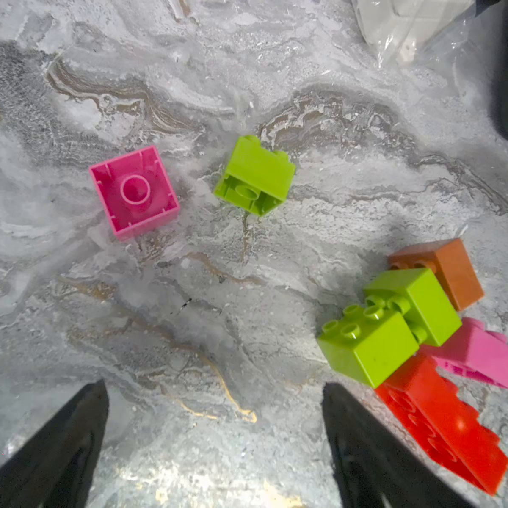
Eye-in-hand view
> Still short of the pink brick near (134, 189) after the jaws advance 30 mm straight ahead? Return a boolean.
true
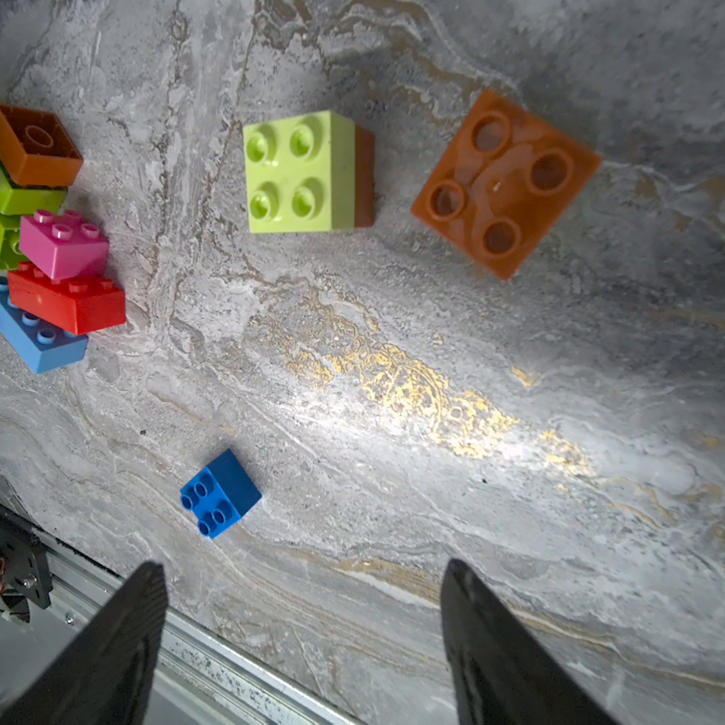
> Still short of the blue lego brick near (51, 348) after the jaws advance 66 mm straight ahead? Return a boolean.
true
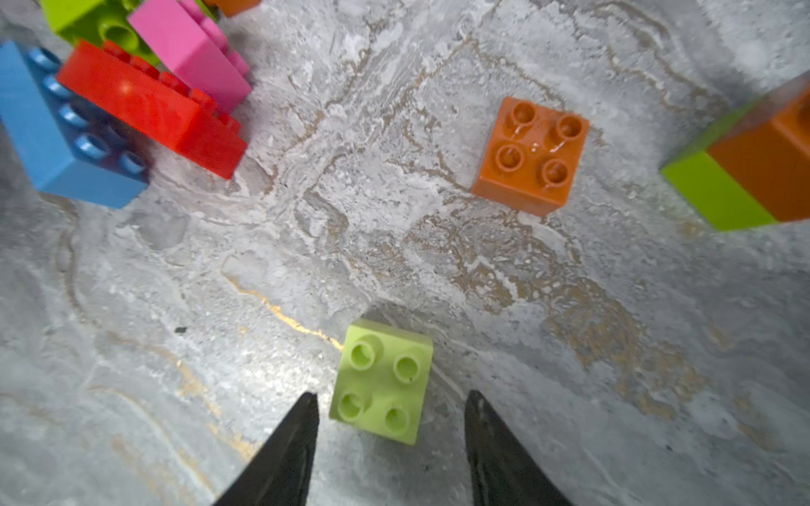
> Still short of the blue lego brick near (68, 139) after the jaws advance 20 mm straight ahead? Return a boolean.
true
